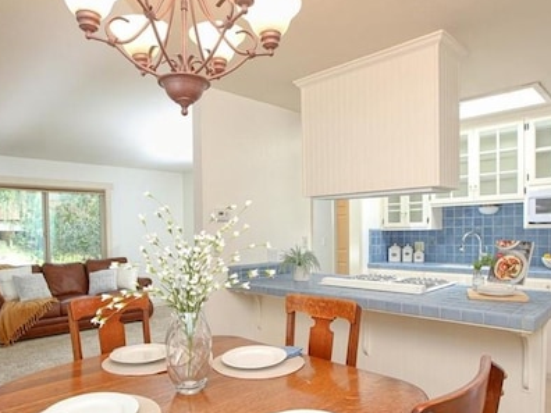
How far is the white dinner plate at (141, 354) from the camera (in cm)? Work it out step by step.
Opposite edges: (108, 357), (166, 351)
Actual span ≈ 23.8 cm
Apparent span = sqrt((166 - 108)^2 + (357 - 351)^2) = 58 px
Focal length ≈ 410 px
Depth = focal length * actual span / apparent span = 410 * 23.8 / 58 = 168.2 cm
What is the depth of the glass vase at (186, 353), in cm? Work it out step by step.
Opposite edges: (187, 312), (191, 394)
Actual span ≈ 26.8 cm
Apparent span = sqrt((191 - 187)^2 + (394 - 312)^2) = 82 px
Depth = focal length * actual span / apparent span = 410 * 26.8 / 82 = 134.0 cm
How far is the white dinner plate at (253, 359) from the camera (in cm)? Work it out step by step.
Opposite edges: (220, 357), (287, 357)
Actual span ≈ 26.6 cm
Apparent span = 287 - 220 = 67 px
Depth = focal length * actual span / apparent span = 410 * 26.6 / 67 = 162.8 cm
